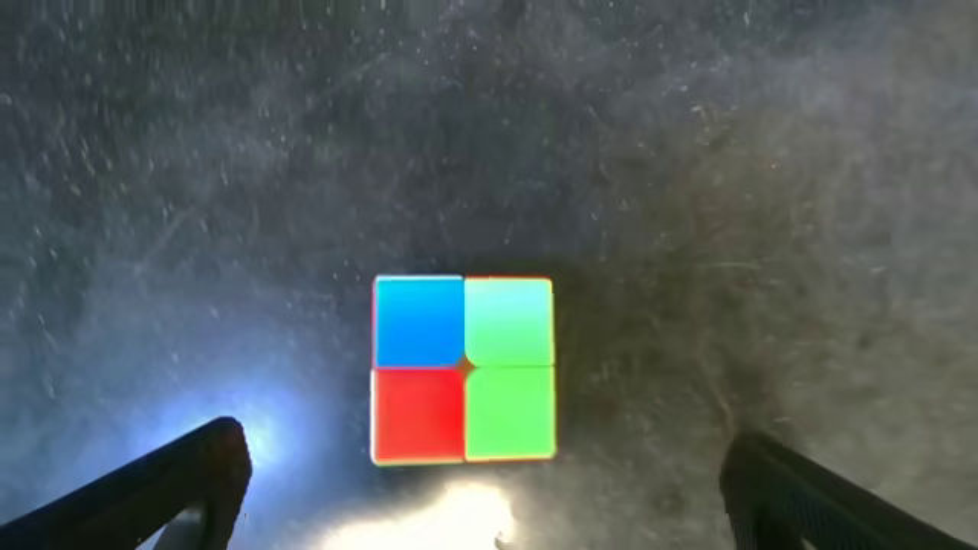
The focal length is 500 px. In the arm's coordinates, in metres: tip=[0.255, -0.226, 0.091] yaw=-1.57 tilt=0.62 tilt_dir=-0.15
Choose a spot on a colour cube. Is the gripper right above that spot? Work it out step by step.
Colour cube: at (463, 407)
Going straight down, the gripper lands at: (474, 409)
Error right in the picture ≈ -0.003 m
Error up in the picture ≈ 0.001 m
Picture right, in the arm's axes = (cos(yaw), sin(yaw)) = (cos(-1.57), sin(-1.57)) = (0.001, -1.000)
Picture up, in the arm's axes = (-sin(yaw), cos(yaw)) = (1.000, 0.001)
Move = error right × picture right + error up × picture up = -0.003 × (0.001, -1.000) + 0.001 × (1.000, 0.001) = (0.001, 0.003) m
Goal = tip + move = (0.255, -0.226) + (0.001, 0.003) = (0.256, -0.223) m
Distance to move = √(0.001² + 0.003²) = 0.003 m
Lined up (within 0.02 m)? 0.003 < 0.02, so yes
